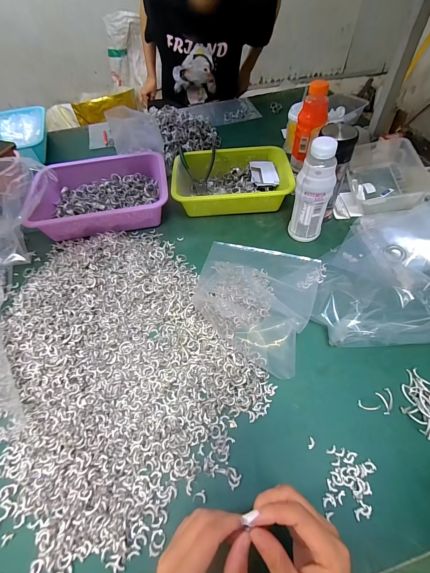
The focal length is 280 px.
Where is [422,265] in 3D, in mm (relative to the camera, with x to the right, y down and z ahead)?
(391, -39, 527)

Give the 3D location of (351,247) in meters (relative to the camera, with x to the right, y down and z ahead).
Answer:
(0.279, -0.080, 0.568)

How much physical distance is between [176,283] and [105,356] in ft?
0.56

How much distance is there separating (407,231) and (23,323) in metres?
0.72

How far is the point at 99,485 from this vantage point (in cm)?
34.4

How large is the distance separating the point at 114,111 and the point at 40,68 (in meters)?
1.38

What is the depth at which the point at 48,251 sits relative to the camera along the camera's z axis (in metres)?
0.61

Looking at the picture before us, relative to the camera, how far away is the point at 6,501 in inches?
13.74

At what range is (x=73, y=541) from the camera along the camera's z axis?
31.8 centimetres

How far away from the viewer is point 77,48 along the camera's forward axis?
1.50 metres

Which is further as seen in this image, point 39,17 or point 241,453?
point 39,17

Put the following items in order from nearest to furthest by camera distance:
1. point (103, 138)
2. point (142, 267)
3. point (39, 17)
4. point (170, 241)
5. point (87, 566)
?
point (87, 566) → point (142, 267) → point (170, 241) → point (103, 138) → point (39, 17)

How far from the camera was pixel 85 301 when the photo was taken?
493 millimetres

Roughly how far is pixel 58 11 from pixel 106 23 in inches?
12.49

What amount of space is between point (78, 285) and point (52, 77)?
5.573 feet

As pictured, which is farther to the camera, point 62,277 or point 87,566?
point 62,277

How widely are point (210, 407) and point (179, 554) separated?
0.592 feet

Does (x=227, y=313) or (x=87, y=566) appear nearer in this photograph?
(x=87, y=566)

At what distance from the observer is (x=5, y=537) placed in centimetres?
32.8

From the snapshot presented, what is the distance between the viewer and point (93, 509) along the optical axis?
33.1 centimetres

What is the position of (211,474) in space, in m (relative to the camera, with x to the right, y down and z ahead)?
(-0.005, 0.237, 0.351)

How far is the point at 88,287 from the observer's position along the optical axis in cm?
51.1

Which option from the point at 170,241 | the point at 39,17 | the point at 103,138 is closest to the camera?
the point at 170,241
